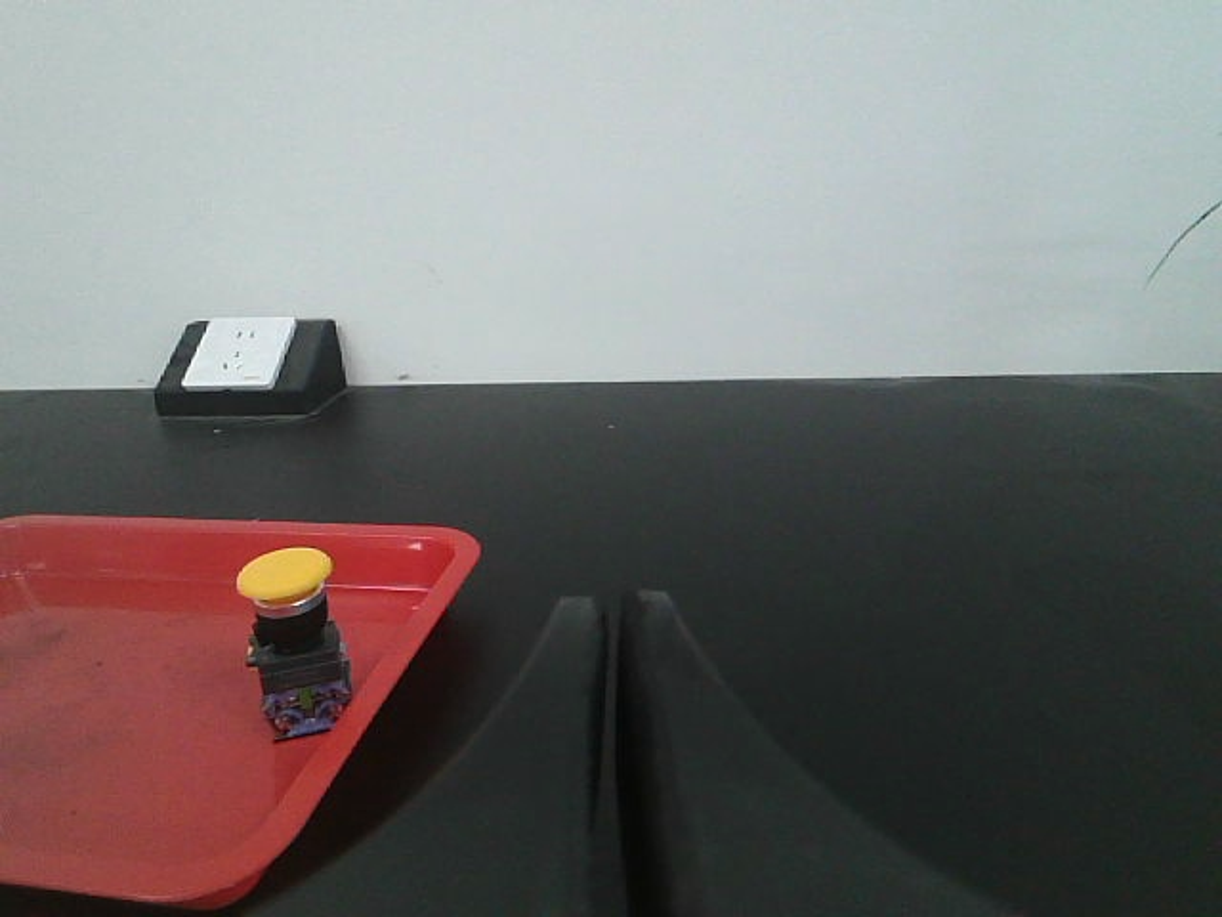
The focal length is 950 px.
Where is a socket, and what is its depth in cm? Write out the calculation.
Pixel: (245, 365)
Opposite edges: (193, 354), (285, 354)
Apparent span = 285 - 193 = 92 px
Actual span ≈ 8.9 cm
Depth = focal length · actual span / apparent span = 950 · 8.9 / 92 = 91.9 cm
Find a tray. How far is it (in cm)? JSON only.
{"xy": [392, 652], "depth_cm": 42.2}
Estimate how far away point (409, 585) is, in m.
0.536
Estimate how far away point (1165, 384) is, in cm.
79.1
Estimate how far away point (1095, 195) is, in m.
0.795
